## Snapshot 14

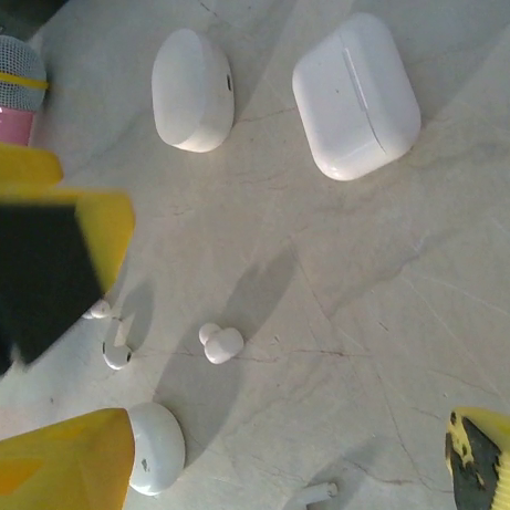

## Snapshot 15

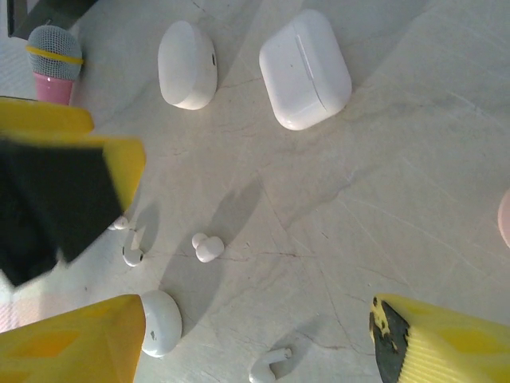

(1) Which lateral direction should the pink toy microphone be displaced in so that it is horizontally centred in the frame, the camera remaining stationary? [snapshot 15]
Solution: Right
